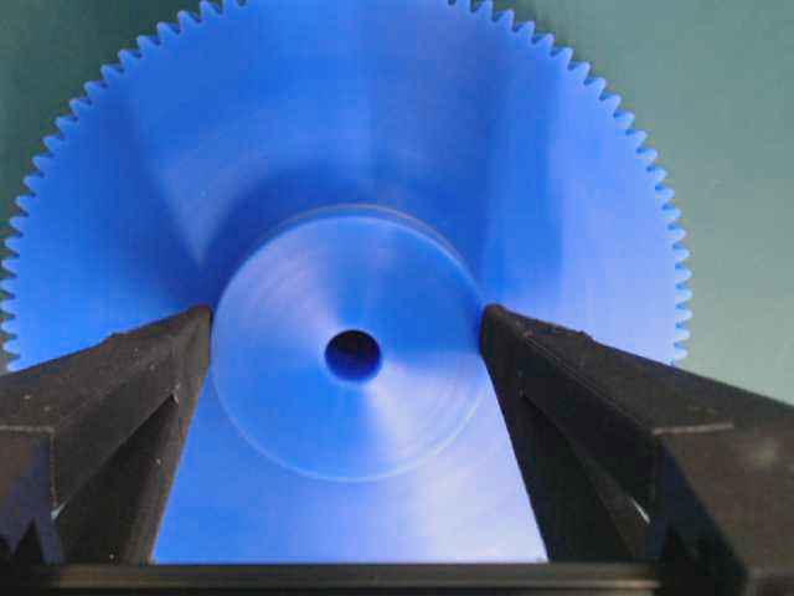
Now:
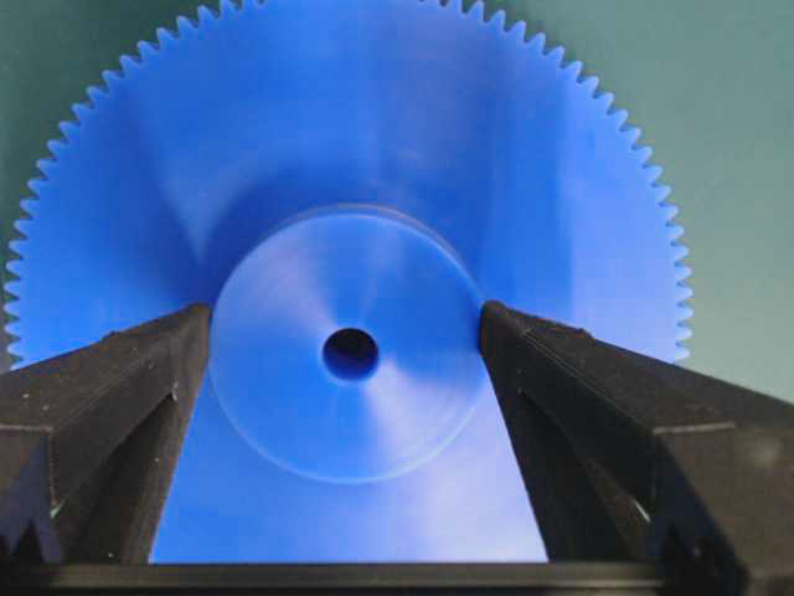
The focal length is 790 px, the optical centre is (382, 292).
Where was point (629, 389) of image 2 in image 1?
on the gripper
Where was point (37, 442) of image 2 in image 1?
on the gripper
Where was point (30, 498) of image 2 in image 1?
on the gripper
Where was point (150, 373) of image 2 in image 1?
on the gripper
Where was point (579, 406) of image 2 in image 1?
on the gripper
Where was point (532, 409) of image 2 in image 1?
on the gripper
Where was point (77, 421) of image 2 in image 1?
on the gripper
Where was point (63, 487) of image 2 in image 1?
on the gripper
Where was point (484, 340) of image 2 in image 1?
moved
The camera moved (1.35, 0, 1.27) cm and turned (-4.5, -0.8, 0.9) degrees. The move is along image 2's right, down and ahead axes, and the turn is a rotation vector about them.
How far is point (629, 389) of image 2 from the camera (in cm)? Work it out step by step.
Match in image 1: it moves with the camera, so can't triangulate
Depth by eye ≈ 10.8 cm
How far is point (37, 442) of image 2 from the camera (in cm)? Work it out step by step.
Match in image 1: it moves with the camera, so can't triangulate
Depth by eye ≈ 9.5 cm
